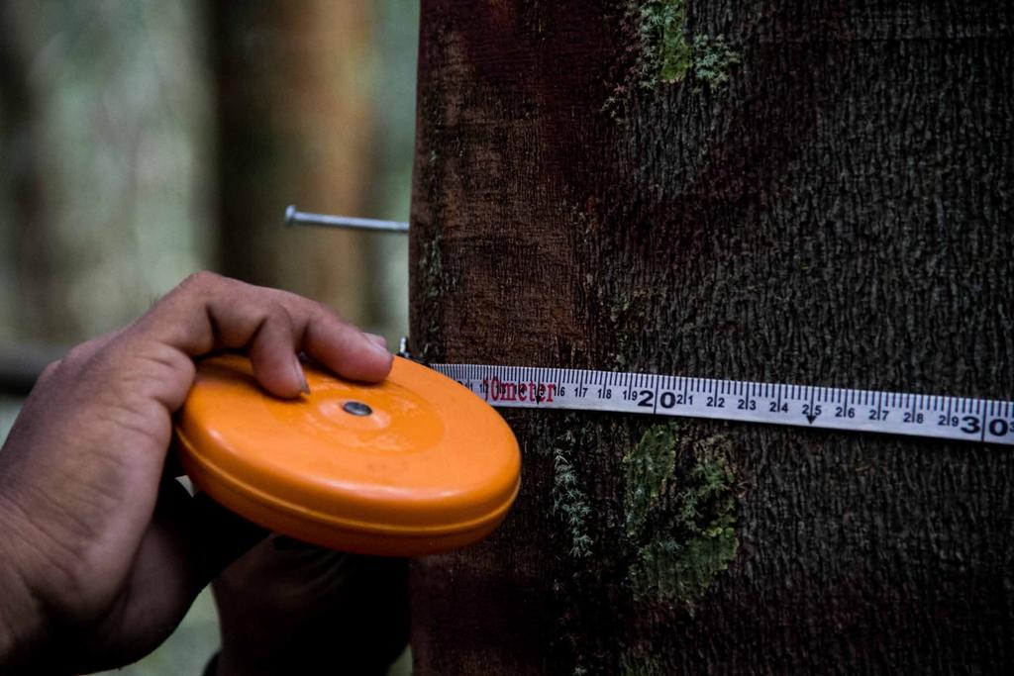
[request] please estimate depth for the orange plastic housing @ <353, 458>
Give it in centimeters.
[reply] 41.9 centimeters
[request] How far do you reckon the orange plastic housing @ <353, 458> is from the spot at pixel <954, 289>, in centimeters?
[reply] 19.3 centimeters
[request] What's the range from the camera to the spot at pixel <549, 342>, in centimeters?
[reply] 49.3 centimeters
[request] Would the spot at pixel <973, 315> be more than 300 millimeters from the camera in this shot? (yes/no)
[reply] yes
